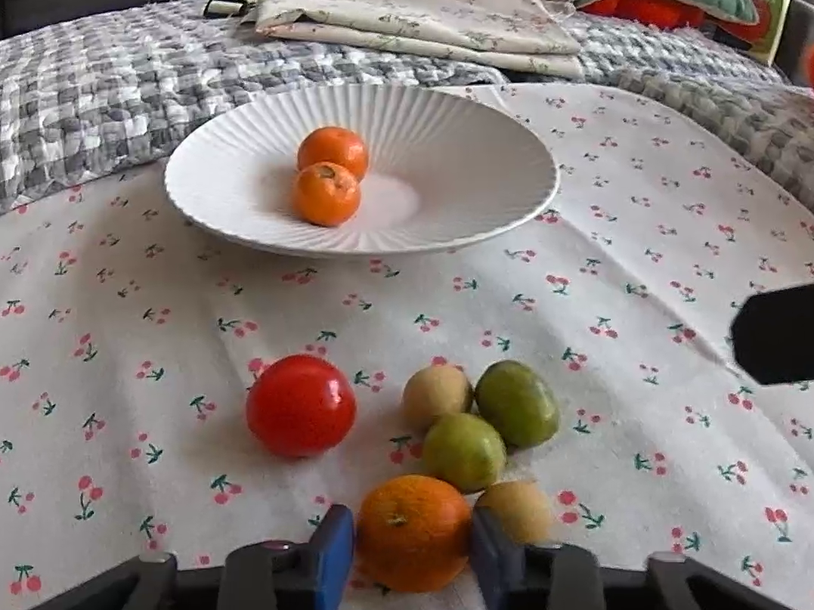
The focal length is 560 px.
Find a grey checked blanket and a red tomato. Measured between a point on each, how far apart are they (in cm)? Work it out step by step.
Grey checked blanket: pixel (1, 121), depth ≈ 30.0 cm
Red tomato: pixel (301, 404), depth ≈ 19.2 cm
Gap across the image ≈ 33.2 cm
Depth gap = 30.0 - 19.2 = 10.8 cm
Distance = sqrt(gap across the image^2 + depth gap^2) = sqrt(33.2^2 + 10.8^2) = 34.9 cm
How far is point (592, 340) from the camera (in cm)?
25.3
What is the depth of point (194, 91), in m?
0.354
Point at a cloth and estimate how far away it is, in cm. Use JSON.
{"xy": [645, 484], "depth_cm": 20.2}
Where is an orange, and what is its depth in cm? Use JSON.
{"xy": [413, 534], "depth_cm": 14.2}
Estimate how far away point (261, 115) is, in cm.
33.6
